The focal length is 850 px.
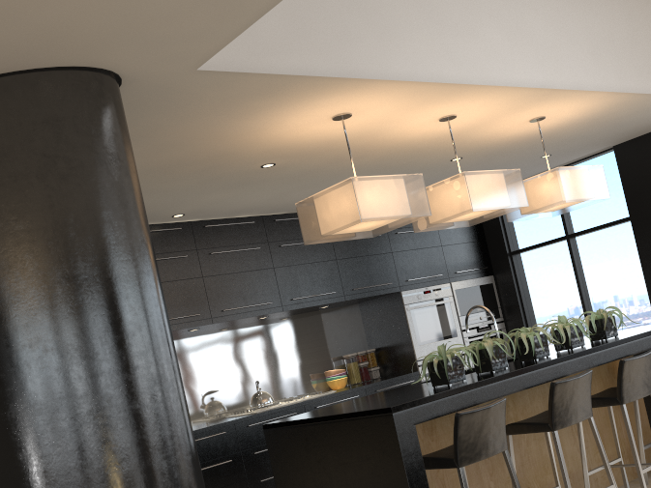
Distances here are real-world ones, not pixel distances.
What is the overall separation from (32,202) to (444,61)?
2.49 meters

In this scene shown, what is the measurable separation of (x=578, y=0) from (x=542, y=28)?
56cm

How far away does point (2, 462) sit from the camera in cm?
340

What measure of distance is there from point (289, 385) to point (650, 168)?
3.98 meters

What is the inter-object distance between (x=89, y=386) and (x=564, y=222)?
6.29 meters

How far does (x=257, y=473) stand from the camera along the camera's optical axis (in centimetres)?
706

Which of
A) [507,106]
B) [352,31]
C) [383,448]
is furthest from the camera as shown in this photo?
[507,106]

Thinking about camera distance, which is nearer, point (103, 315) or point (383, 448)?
point (103, 315)

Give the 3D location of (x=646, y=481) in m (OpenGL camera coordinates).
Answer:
(2.25, -1.66, -5.73)

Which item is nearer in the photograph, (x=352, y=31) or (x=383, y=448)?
(x=383, y=448)

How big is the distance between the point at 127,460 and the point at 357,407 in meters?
1.57

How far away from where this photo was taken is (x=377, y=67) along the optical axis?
457 cm

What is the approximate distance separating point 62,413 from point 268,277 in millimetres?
4292

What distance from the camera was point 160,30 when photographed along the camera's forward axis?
340 centimetres

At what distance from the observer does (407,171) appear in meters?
7.17

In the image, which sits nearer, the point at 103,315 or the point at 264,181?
the point at 103,315

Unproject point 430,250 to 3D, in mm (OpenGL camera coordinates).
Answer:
(1100, -71, -8862)

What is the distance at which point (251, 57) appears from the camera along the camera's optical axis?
4091 millimetres

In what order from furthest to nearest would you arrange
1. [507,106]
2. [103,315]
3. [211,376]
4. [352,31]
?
[211,376] → [507,106] → [352,31] → [103,315]

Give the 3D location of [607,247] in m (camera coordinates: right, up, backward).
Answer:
(2.80, -0.03, -8.30)

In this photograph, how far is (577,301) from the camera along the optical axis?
864 cm

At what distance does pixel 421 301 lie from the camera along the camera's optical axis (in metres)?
8.61

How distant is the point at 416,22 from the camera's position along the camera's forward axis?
4836 millimetres
